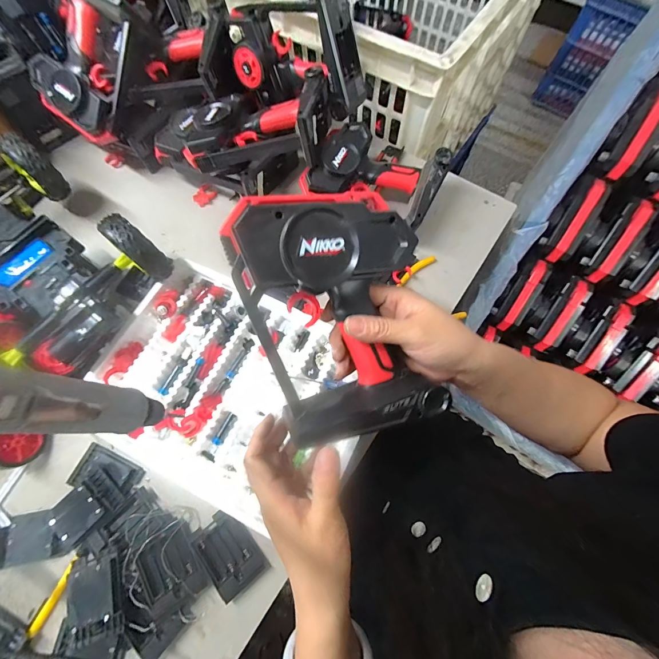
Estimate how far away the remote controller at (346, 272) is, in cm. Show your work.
Edges: (308, 195), (370, 433)
Real span ≈ 21.1 cm
Apparent span = √((370 - 308)² + (433 - 195)²) = 246 px
Focal length ≈ 320 px
Distance = focal length × real span / apparent span = 320 × 21.1 / 246 = 27.4 cm
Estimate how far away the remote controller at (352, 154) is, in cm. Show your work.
Edges: (308, 169), (420, 171)
Real span ≈ 16.7 cm
Apparent span = √((420 - 308)² + (171 - 169)²) = 112 px
Distance = focal length × real span / apparent span = 320 × 16.7 / 112 = 47.7 cm
